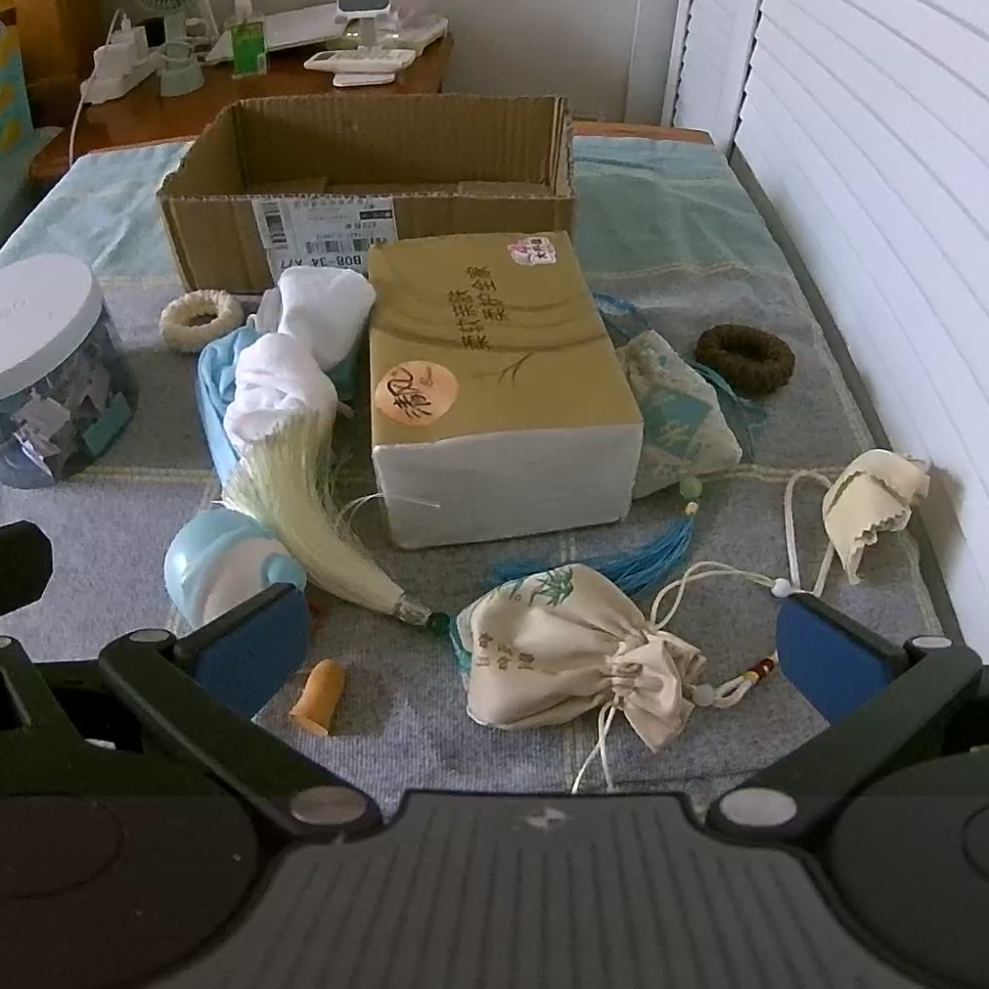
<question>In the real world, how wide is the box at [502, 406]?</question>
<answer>93 mm</answer>
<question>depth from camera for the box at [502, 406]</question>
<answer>256 mm</answer>
